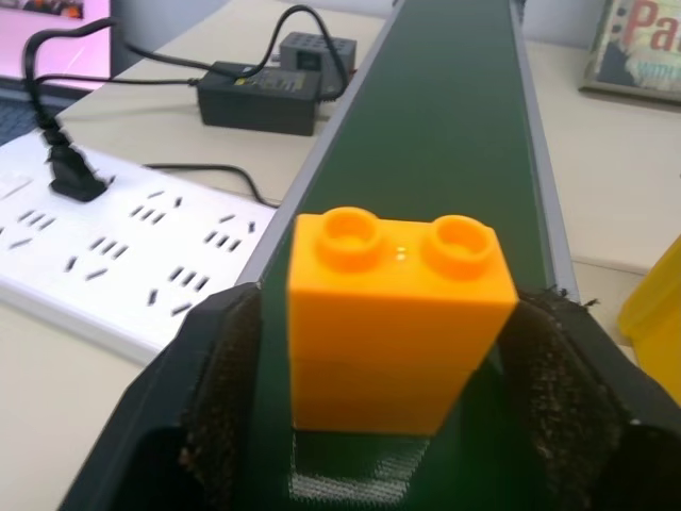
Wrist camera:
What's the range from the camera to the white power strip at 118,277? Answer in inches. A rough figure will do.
Close to 7in.
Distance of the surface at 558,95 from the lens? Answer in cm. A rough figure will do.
40cm or so.
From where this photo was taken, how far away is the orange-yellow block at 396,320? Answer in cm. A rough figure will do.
Close to 7cm.
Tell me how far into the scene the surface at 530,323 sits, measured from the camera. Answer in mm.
Depth: 83mm.
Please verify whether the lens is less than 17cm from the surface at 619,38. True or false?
false
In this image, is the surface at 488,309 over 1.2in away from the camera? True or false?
true
